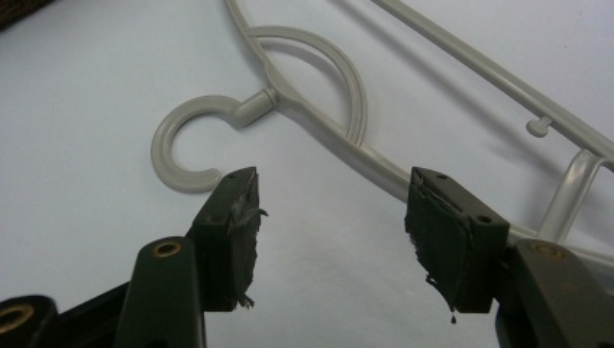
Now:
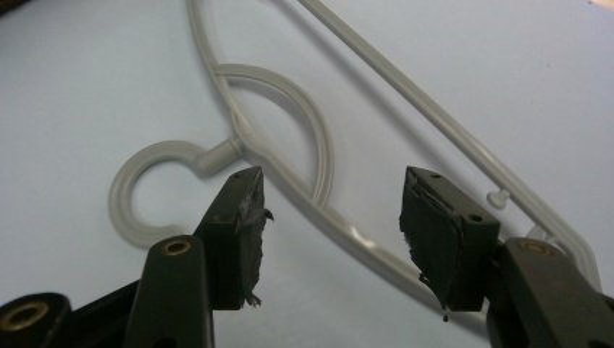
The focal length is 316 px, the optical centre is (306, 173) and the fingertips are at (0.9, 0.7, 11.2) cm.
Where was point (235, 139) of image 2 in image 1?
[270, 90]
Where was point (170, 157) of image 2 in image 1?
[207, 110]
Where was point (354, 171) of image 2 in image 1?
[388, 116]
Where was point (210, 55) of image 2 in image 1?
[242, 19]
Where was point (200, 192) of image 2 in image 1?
[236, 140]
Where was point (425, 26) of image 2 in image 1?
out of view
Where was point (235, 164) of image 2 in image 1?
[269, 115]
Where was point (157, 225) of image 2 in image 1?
[197, 170]
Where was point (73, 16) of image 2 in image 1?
out of view
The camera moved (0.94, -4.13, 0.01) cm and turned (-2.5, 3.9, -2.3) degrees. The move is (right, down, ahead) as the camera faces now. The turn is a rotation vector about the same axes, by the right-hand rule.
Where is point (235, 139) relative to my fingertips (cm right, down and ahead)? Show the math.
Match in image 1: (270, 90)
Lens distortion: small
Without the rotation = (270, 90) rotated by (2.5, -3.9, 2.3) degrees = (251, 72)
Disparity in y = 72 - 139 = -67 px
Pixels from centre = 72 - 173 = -101 px
Depth = (focal length × move down - pixels from centre × move ahead) / disparity = (316 × (-4.13) - (-101) × 0.01) / (-67) = (-1305.08 - (-1.01)) / (-67) = -1304.07 / (-67) = 19.5 cm
Right of the camera = (x - centre x) × depth / focal length = (235 - 306) × 19.5 / 316 = -4.4 cm
Down from the camera = (y - centre y) × depth / focal length = (139 - 173) × 19.5 / 316 = -2.1 cm
Offset = (right, down, depth) - fingertips = (-4.4, -2.1, 19.5) - (0.9, 0.7, 11.2) = (-5.3, -2.8, 8.3) cm
Would closing now pinch that exact spot? no
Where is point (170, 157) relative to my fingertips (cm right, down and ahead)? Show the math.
Match in image 1: (207, 110)
Lens distortion: small
Without the rotation = (207, 110) rotated by (2.5, -3.9, 2.3) degrees = (185, 89)
Disparity in y = 89 - 157 = -68 px
Pixels from centre = 89 - 173 = -84 px
Depth = (focal length × move down - pixels from centre × move ahead) / disparity = (316 × (-4.13) - (-84) × 0.01) / (-68) = (-1305.08 - (-0.84)) / (-68) = -1304.24 / (-68) = 19.2 cm
Right of the camera = (x - centre x) × depth / focal length = (170 - 306) × 19.2 / 316 = -8.3 cm
Down from the camera = (y - centre y) × depth / focal length = (157 - 173) × 19.2 / 316 = -1.0 cm
Offset = (right, down, depth) - fingertips = (-8.3, -1.0, 19.2) - (0.9, 0.7, 11.2) = (-9.2, -1.7, 8.0) cm
Would closing now pinch that exact spot? no
